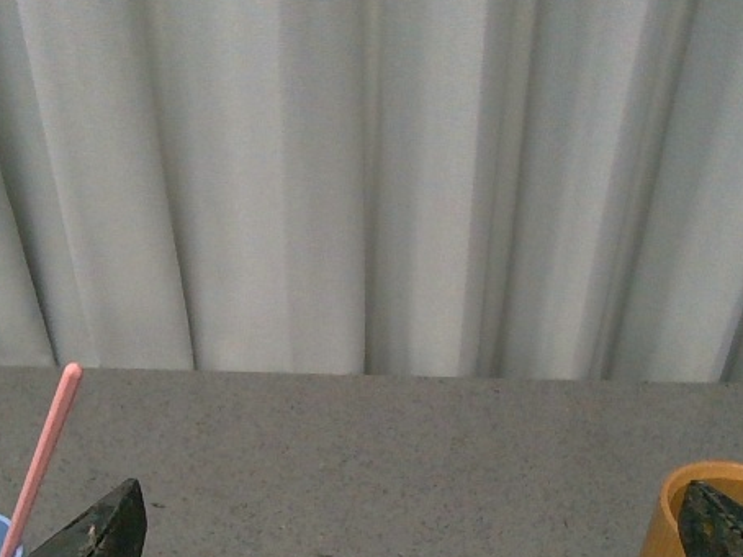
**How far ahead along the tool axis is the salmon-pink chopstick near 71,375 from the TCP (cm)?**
15.7 centimeters.

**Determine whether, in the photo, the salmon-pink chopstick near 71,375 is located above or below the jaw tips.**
Above.

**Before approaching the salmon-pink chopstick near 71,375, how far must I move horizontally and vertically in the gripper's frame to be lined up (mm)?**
125 millimeters left; 78 millimeters down.

